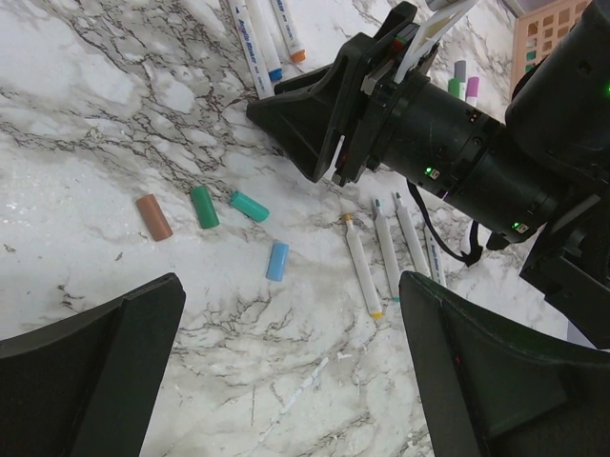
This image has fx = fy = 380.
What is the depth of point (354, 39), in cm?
19.5
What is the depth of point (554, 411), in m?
0.060
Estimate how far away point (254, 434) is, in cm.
29.8
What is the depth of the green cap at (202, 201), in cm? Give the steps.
Real size ≈ 3.0 cm
Opposite edges: (197, 186), (211, 227)
Size in the image = √((211 - 197)² + (227 - 186)²) = 43 px
Depth = focal length · real size / size in the image = 380 · 3.0 / 43 = 26.5 cm
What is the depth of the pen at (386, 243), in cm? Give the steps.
Real size ≈ 10.7 cm
Opposite edges: (376, 200), (399, 298)
Size in the image = √((399 - 376)² + (298 - 200)²) = 101 px
Depth = focal length · real size / size in the image = 380 · 10.7 / 101 = 40.3 cm
